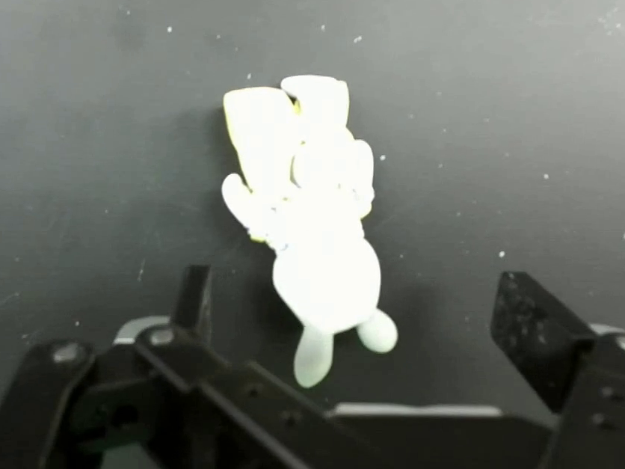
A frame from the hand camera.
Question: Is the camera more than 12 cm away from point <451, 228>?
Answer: yep

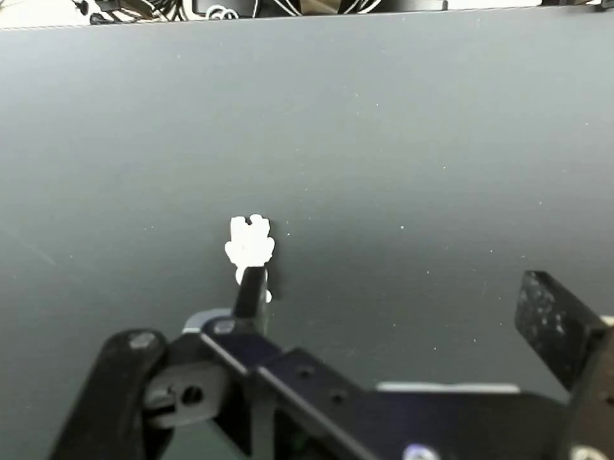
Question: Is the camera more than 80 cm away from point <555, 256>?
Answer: nope

